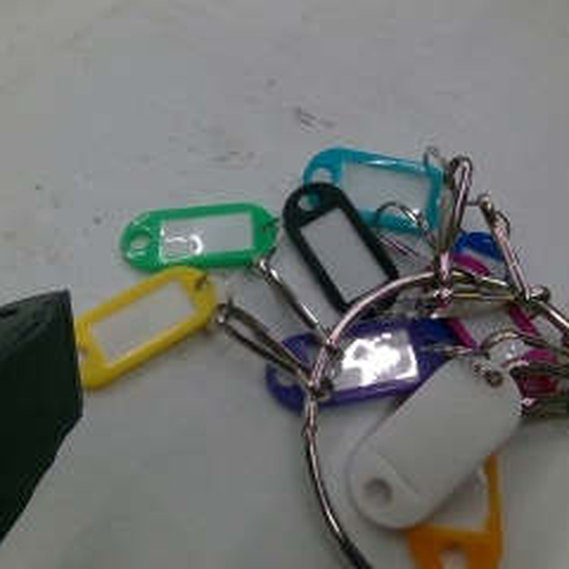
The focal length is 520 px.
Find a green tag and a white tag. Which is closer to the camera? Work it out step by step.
Green tag: pixel (200, 235), depth ≈ 16.1 cm
White tag: pixel (435, 439), depth ≈ 12.4 cm
Comparison: 12.4 < 16.1
Answer: white tag
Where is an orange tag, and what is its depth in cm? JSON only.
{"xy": [458, 534], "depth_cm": 12.2}
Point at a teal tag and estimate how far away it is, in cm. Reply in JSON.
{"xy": [371, 178], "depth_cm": 17.3}
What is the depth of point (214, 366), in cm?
14.3
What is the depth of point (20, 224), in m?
0.165
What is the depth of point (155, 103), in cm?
19.1
